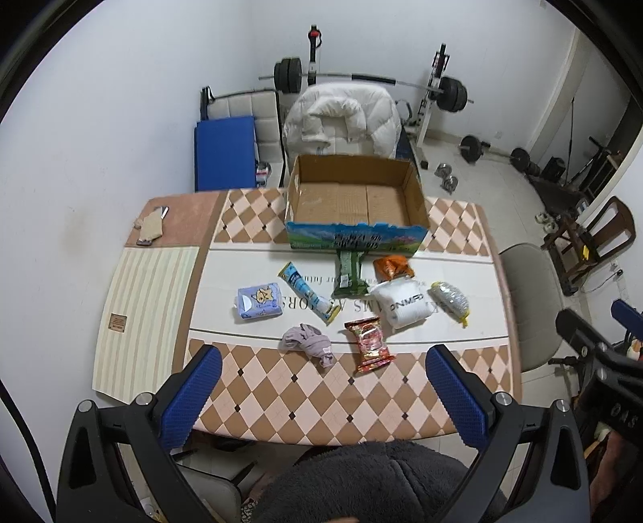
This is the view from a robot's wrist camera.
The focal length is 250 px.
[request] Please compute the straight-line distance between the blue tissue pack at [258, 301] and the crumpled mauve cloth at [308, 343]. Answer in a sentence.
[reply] The actual distance between the blue tissue pack at [258, 301] and the crumpled mauve cloth at [308, 343] is close to 14.8 centimeters.
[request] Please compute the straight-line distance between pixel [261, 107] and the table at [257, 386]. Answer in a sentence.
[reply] The actual distance between pixel [261, 107] and the table at [257, 386] is close to 117.0 centimeters.
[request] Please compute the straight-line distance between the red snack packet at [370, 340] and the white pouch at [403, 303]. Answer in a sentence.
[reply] The actual distance between the red snack packet at [370, 340] and the white pouch at [403, 303] is close to 10.4 centimeters.
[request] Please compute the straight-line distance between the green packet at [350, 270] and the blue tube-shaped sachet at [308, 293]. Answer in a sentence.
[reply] The actual distance between the green packet at [350, 270] and the blue tube-shaped sachet at [308, 293] is close to 10.5 centimeters.
